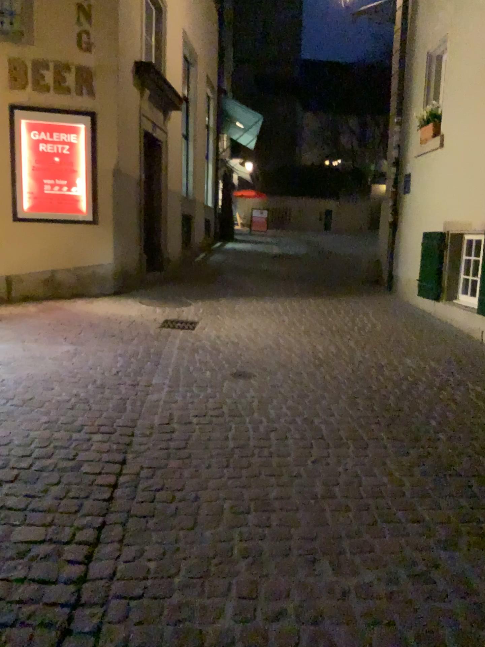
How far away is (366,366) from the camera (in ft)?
14.3

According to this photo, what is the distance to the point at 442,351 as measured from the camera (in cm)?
486

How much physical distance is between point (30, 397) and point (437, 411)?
2572 millimetres

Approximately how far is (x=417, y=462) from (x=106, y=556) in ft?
5.21

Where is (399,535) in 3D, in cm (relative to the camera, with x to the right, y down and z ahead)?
(62, 86, 212)

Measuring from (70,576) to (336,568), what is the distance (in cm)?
93

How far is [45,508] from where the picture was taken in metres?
2.23

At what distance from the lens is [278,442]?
9.67ft

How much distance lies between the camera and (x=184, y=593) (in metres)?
1.79

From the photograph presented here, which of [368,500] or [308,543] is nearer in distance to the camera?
[308,543]

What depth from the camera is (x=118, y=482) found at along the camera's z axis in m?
2.48

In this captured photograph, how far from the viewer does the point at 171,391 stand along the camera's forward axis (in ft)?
12.0

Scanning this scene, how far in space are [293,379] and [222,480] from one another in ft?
5.10

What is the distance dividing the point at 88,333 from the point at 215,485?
2.84 meters

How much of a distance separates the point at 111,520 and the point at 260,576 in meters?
0.67

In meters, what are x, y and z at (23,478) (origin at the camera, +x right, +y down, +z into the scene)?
(-0.99, 0.73, 2.44)

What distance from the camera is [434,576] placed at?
6.22 feet

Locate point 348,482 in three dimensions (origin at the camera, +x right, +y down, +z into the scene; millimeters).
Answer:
(501, 778, 2525)

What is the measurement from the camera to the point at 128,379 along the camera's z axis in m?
3.85
